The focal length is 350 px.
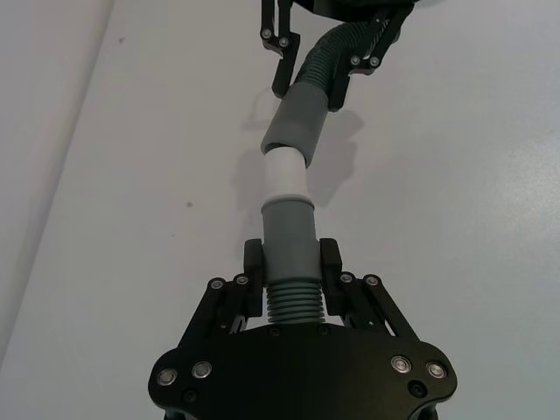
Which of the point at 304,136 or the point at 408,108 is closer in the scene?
the point at 304,136

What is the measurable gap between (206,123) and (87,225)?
0.136 m

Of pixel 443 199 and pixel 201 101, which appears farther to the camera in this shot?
pixel 201 101

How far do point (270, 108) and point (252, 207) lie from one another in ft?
0.346

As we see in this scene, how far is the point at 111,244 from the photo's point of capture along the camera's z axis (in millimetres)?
272

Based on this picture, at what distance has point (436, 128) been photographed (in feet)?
0.906

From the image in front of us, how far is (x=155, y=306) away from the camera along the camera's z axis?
0.240 meters

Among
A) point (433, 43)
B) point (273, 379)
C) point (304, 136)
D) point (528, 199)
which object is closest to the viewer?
point (273, 379)

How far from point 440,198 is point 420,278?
0.064 metres

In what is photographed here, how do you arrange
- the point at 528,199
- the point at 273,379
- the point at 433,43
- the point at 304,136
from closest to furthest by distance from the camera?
the point at 273,379, the point at 304,136, the point at 528,199, the point at 433,43

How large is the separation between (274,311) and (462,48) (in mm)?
311

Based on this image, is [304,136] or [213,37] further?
[213,37]

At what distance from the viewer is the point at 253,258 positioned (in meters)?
0.145

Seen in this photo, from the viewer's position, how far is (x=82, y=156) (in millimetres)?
330

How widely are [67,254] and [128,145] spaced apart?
0.368 ft

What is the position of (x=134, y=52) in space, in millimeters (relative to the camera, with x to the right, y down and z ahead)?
(-171, -187, 403)

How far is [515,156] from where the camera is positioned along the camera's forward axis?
253 mm

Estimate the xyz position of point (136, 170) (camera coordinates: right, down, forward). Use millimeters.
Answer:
(-128, -37, 307)

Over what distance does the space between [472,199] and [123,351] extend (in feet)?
0.859

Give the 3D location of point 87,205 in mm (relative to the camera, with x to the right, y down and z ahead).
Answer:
(-166, -5, 298)

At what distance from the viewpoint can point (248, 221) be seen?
26.1 cm

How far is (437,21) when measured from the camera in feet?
1.110

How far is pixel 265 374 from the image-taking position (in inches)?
3.67
